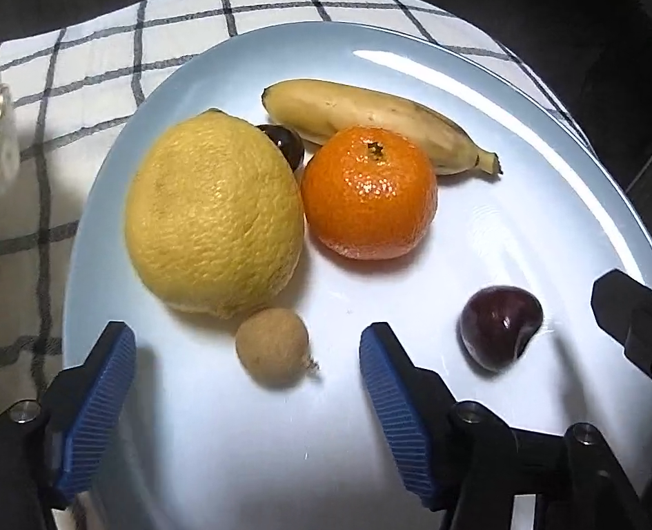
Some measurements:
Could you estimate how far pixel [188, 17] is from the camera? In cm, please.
It's roughly 24 centimetres from the lens.

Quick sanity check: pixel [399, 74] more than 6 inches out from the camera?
Yes.

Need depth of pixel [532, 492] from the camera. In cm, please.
Close to 7 centimetres.

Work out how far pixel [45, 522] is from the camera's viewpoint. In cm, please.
Pixel [45, 522] sits about 5 centimetres away.

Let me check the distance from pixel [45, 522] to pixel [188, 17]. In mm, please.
About 287 millimetres.

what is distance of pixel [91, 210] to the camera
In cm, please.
14 centimetres from the camera.

